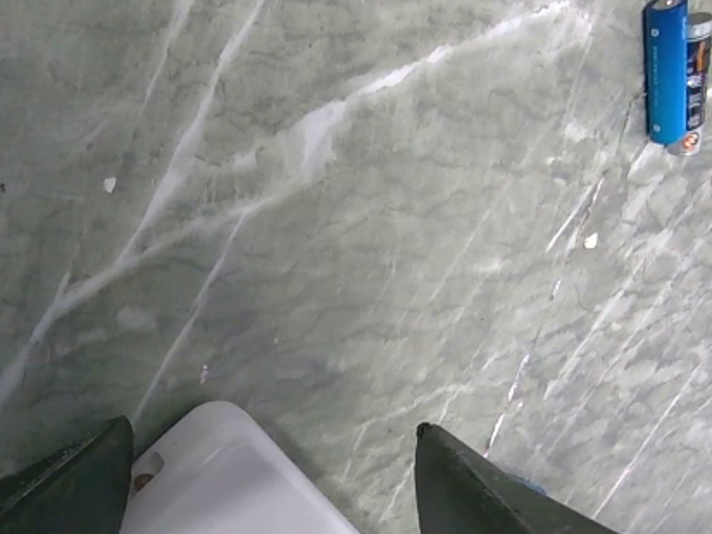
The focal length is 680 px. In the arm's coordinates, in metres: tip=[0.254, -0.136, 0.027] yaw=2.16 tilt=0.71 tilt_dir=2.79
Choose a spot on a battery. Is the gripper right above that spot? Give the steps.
Battery: pixel (668, 14)
Going straight down, the gripper lands at: (244, 414)
Error right in the picture ≈ 0.136 m
Error up in the picture ≈ 0.083 m
Picture right, in the arm's axes = (cos(yaw), sin(yaw)) = (cos(2.16), sin(2.16)) = (-0.556, 0.831)
Picture up, in the arm's axes = (-sin(yaw), cos(yaw)) = (-0.831, -0.556)
Move = error right × picture right + error up × picture up = 0.136 × (-0.556, 0.831) + 0.083 × (-0.831, -0.556) = (-0.145, 0.067) m
Goal = tip + move = (0.254, -0.136) + (-0.145, 0.067) = (0.109, -0.069) m
Distance to move = √((-0.145)² + 0.067²) = 0.160 m
Lined up (within 0.02 m)? 0.160 ≥ 0.02, so no
